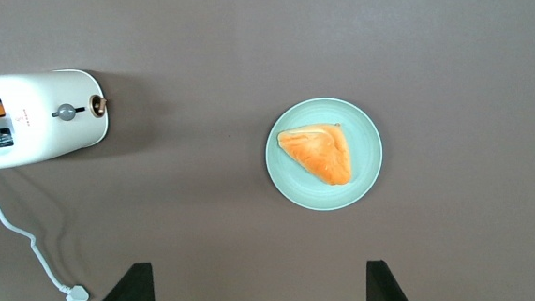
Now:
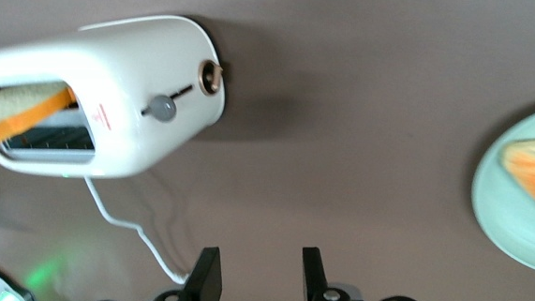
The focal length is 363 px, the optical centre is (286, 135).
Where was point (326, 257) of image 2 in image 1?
[188, 237]
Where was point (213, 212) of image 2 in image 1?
[98, 218]
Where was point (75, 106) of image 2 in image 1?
[2, 116]
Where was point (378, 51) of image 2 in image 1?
[203, 86]
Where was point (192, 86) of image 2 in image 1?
[85, 108]
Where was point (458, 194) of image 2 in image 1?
[262, 170]
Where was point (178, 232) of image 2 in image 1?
[67, 244]
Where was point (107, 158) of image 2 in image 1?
[24, 147]
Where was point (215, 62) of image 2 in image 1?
[101, 97]
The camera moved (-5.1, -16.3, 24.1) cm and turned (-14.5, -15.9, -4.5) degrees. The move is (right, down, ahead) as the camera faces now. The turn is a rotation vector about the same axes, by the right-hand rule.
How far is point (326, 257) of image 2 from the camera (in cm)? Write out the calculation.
In image 1: (188, 237)
Lens distortion: small
Without the rotation = (188, 237) rotated by (14.5, 15.9, 4.5) degrees = (289, 137)
Parallax in y = 137 - 257 = -120 px
Pixels from centre = 137 - 135 = 2 px
Depth = (focal length * move down - pixels from centre * move ahead) / parallax = (363 * (-16.3) - 2 * 24.1) / (-120) = (-5916.9 - 48.2) / (-120) = -5965.1 / (-120) = 49.7 cm
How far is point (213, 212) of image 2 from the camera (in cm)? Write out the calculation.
In image 1: (98, 218)
Lens distortion: small
Without the rotation = (98, 218) rotated by (14.5, 15.9, 4.5) degrees = (213, 111)
Parallax in y = 111 - 212 = -101 px
Pixels from centre = 111 - 135 = -24 px
Depth = (focal length * move down - pixels from centre * move ahead) / parallax = (363 * (-16.3) - (-24) * 24.1) / (-101) = (-5916.9 - (-578.4)) / (-101) = -5338.5 / (-101) = 52.9 cm
